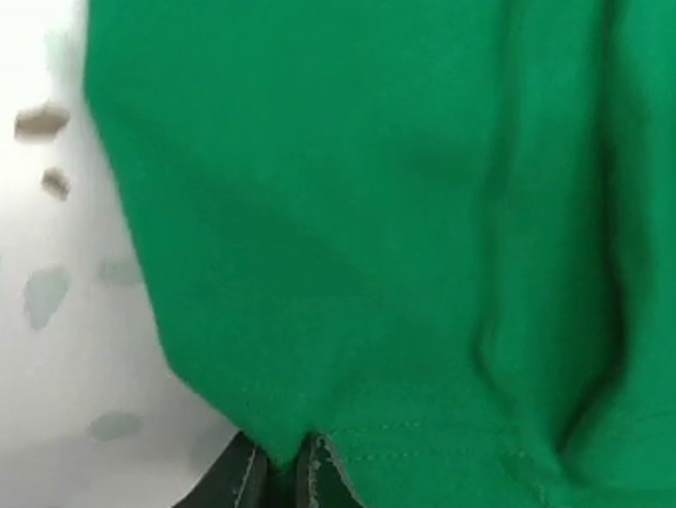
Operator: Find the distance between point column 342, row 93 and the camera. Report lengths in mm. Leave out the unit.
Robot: 173
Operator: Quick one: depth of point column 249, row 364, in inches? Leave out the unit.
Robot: 6.8
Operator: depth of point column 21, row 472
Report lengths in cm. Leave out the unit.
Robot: 17.0
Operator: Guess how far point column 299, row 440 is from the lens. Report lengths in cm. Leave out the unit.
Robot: 13.7
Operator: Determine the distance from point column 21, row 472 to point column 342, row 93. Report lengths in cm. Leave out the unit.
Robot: 11.0
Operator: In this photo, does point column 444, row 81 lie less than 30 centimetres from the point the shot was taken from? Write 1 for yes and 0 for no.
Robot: 1
